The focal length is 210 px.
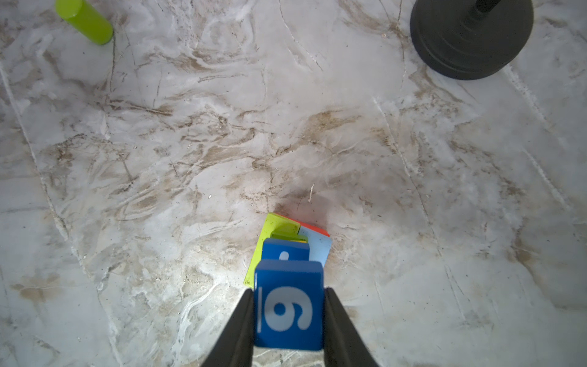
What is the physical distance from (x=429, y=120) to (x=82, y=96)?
396 mm

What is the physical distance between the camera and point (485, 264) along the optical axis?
20.4 cm

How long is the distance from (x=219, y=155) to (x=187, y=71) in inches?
4.01

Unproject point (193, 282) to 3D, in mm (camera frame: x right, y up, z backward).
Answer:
(-102, -100, -220)

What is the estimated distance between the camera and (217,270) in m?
0.22

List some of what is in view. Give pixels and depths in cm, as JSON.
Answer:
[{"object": "white numeral", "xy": [288, 309], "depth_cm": 8.4}]

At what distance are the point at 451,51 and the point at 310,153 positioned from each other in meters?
0.17

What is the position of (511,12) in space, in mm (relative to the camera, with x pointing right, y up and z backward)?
(220, 156, -203)

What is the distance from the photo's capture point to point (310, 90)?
0.749 ft

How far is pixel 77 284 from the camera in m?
0.23

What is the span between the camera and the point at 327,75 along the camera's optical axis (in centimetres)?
22.8

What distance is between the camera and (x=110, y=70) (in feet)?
0.80

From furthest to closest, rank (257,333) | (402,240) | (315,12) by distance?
(315,12) > (402,240) > (257,333)

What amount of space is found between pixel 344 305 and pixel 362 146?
15.6 centimetres

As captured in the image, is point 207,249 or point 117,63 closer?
point 207,249

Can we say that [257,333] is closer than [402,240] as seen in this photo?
Yes

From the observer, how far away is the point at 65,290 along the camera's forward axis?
0.750ft

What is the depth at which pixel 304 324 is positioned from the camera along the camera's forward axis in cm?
8.3
